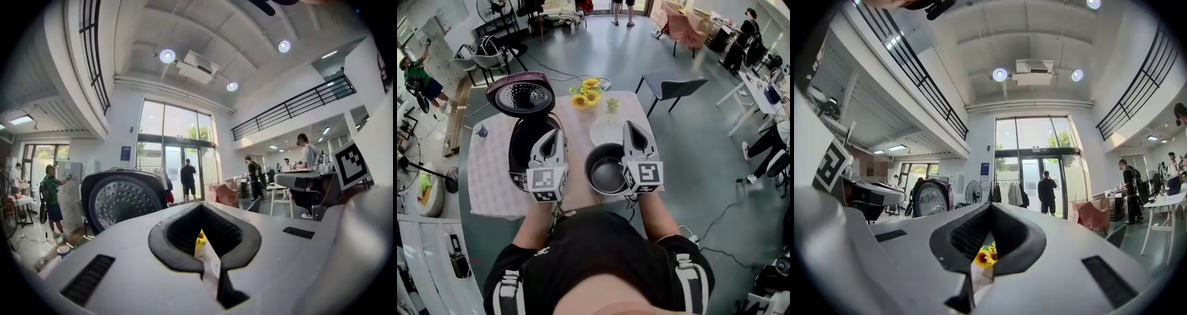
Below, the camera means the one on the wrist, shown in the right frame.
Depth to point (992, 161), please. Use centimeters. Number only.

344.8

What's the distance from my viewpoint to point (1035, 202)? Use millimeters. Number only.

2920

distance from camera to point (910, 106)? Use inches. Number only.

53.4

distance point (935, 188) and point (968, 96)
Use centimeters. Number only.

475.6

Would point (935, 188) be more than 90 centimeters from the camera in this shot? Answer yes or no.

No

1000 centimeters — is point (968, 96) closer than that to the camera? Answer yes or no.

Yes

